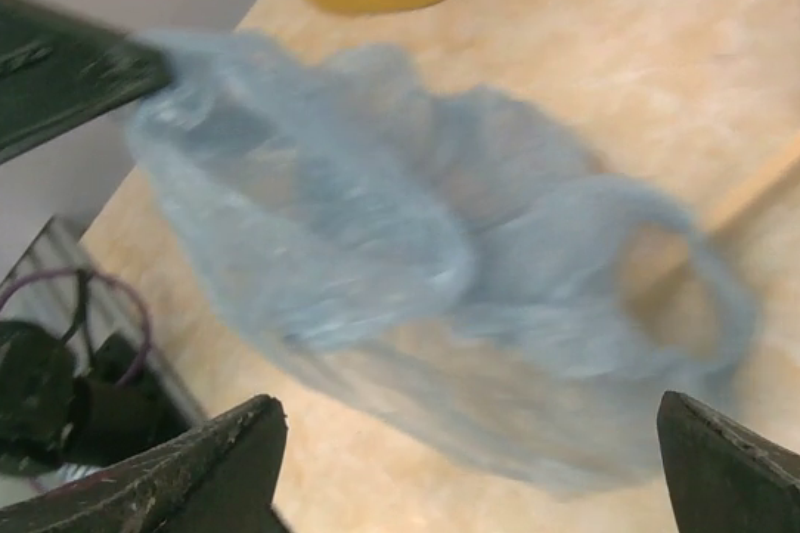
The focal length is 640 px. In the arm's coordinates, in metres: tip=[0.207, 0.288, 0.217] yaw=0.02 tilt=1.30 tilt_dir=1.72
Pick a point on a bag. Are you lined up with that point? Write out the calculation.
Bag: pixel (422, 270)
Spot straight below the gripper: (647, 506)
Error right in the picture ≈ -0.047 m
Error up in the picture ≈ 0.071 m
Picture right, in the arm's axes = (cos(yaw), sin(yaw)) = (cos(0.02), sin(0.02)) = (1.000, 0.020)
Picture up, in the arm's axes = (-sin(yaw), cos(yaw)) = (-0.020, 1.000)
Move = error right × picture right + error up × picture up = -0.047 × (1.000, 0.020) + 0.071 × (-0.020, 1.000) = (-0.048, 0.070) m
New position = tip + move = (0.207, 0.288) + (-0.048, 0.070) = (0.159, 0.358) m
Distance to move = √((-0.048)² + 0.070²) = 0.085 m
Lined up (within 0.02 m)? 0.085 ≥ 0.02, so no
